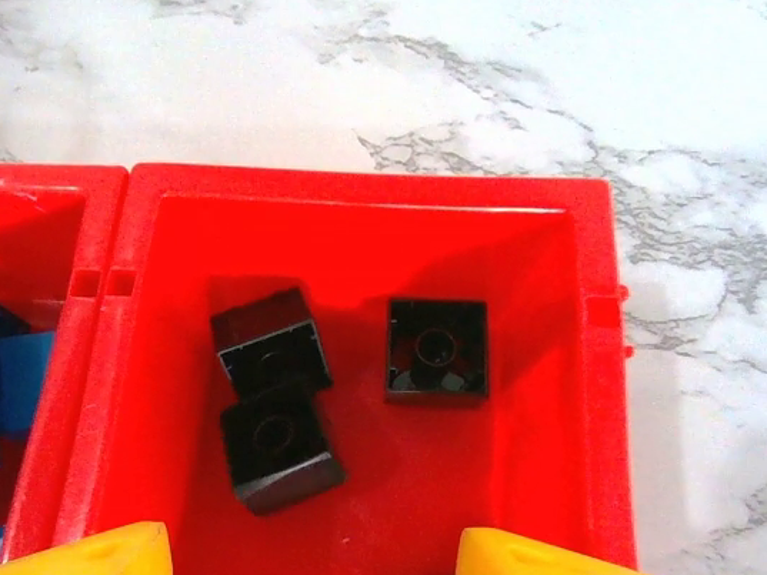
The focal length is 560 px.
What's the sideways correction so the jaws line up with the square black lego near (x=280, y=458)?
Roughly 1.0 cm left for the square black lego near (x=280, y=458).

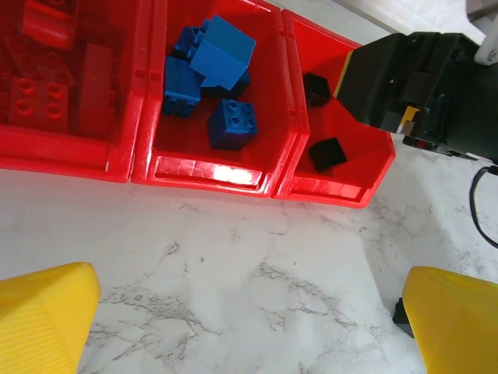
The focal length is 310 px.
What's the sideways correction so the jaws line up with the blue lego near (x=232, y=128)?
Roughly 1.8 cm left for the blue lego near (x=232, y=128).

